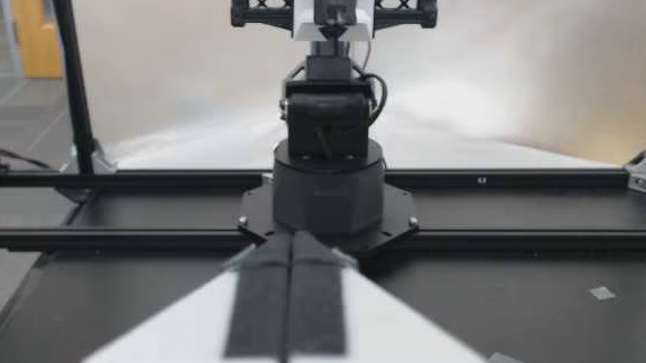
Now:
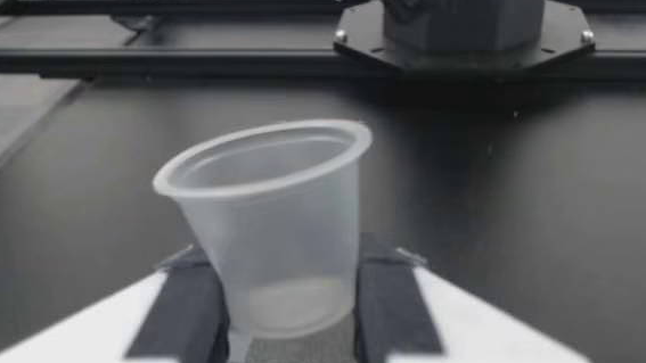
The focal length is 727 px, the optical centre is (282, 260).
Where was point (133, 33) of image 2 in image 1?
[76, 205]
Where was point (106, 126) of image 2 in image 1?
[72, 298]
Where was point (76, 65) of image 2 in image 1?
[37, 241]
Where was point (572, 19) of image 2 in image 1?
[404, 203]
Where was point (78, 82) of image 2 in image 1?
[41, 254]
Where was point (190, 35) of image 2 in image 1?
[125, 209]
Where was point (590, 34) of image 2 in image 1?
[415, 220]
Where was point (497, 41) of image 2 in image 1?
[351, 228]
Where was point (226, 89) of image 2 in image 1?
[159, 261]
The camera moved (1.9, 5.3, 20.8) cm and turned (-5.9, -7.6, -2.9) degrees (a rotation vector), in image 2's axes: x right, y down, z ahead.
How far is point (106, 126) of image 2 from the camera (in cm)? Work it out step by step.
In image 1: (72, 298)
Lens distortion: small
Corrected for the turn = (72, 298) rotated by (5.9, 7.6, 2.9) degrees = (173, 215)
Shift in y = 215 - 126 = 89 px
Pixels from centre = 215 - 260 = -45 px
Depth = (focal length * move down - pixels from centre * move ahead) / shift = (727 * 5.3 - (-45) * 20.8) / 89 = (3853.1 - (-936)) / 89 = 4789.1 / 89 = 53.8 cm
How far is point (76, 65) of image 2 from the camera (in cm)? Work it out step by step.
In image 1: (37, 241)
Lens distortion: small
Corrected for the turn = (37, 241) rotated by (5.9, 7.6, 2.9) degrees = (142, 158)
Shift in y = 158 - 65 = 93 px
Pixels from centre = 158 - 260 = -102 px
Depth = (focal length * move down - pixels from centre * move ahead) / shift = (727 * 5.3 - (-102) * 20.8) / 93 = (3853.1 - (-2121.6)) / 93 = 5974.7 / 93 = 64.2 cm
